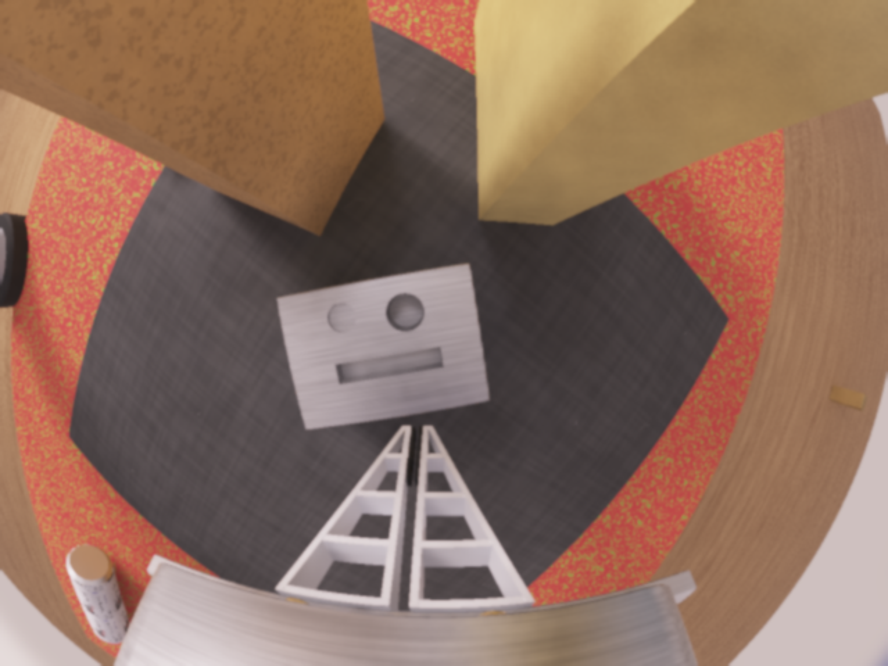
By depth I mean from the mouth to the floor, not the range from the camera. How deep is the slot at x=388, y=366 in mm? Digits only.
10
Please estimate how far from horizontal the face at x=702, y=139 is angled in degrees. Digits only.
90
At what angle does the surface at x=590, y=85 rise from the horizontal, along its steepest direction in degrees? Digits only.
90
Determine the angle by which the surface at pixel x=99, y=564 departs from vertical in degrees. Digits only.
1
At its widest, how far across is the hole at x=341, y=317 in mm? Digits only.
12
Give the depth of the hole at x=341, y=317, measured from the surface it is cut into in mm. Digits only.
3
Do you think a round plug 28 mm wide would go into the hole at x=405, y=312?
No
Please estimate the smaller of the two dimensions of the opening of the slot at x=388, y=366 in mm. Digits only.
9
